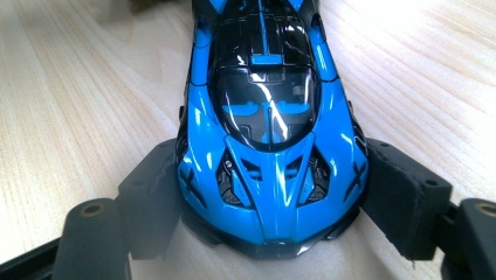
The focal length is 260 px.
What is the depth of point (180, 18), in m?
0.164
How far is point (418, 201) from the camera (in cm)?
6.3
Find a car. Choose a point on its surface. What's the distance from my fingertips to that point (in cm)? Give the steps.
Where the fingertips would meet: pixel (267, 154), depth ≈ 11.2 cm
Car: pixel (270, 146), depth ≈ 7.6 cm
Ahead = object depth - fingertip depth = 7.6 - 11.2 = -3.6 cm
Right of the fingertips ≈ -0.2 cm
Down from the fingertips ≈ -0.5 cm
Distance = √(ahead² + right² + down²) = √((-3.6)² + (-0.2)² + (-0.5)²) = 3.6 cm
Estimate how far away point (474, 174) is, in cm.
10.8
